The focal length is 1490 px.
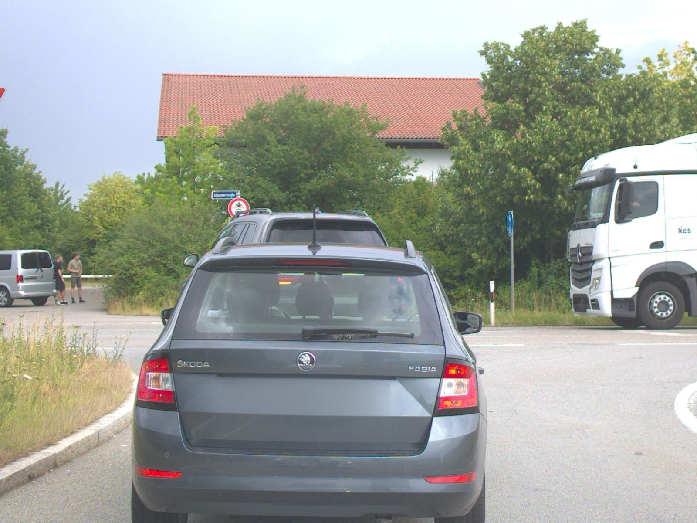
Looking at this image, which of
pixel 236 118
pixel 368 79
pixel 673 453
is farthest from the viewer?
pixel 368 79

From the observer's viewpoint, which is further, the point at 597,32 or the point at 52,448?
the point at 597,32

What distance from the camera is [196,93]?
6516 cm

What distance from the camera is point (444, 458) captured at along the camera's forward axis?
6310 mm

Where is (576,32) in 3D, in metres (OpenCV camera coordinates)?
(6.53, -6.49, 42.54)

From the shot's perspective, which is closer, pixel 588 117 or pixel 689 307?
pixel 689 307

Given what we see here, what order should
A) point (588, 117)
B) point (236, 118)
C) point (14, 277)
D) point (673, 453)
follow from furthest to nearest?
point (236, 118)
point (14, 277)
point (588, 117)
point (673, 453)

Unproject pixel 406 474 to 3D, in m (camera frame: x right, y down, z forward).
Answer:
(0.24, 0.87, 6.15)

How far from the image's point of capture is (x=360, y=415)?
6195 millimetres

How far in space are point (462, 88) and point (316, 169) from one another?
73.2ft

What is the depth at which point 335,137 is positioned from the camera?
4793 centimetres

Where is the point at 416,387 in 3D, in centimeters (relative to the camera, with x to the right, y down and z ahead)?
(28, 52, 622)

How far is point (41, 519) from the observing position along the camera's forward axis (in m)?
7.89

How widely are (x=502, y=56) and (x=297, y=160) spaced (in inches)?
307

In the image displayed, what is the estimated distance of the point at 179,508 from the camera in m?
6.22

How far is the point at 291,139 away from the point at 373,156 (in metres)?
2.72

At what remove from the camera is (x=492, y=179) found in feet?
135

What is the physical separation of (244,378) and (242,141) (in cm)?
4377

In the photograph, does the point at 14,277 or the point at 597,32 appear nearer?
the point at 597,32

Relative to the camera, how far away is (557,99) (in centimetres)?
4163

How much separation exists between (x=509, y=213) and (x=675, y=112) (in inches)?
220

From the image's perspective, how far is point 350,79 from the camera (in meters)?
70.5

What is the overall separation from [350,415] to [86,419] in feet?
15.5
